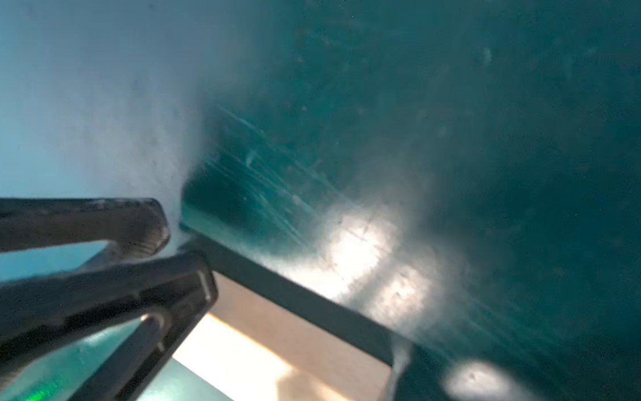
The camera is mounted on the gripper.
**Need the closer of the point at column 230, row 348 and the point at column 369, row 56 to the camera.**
That would be the point at column 369, row 56.

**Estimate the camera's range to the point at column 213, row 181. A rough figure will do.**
It's 10 cm away.

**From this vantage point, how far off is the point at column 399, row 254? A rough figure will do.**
It's 8 cm away.

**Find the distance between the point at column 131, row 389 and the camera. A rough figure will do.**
8 cm from the camera.

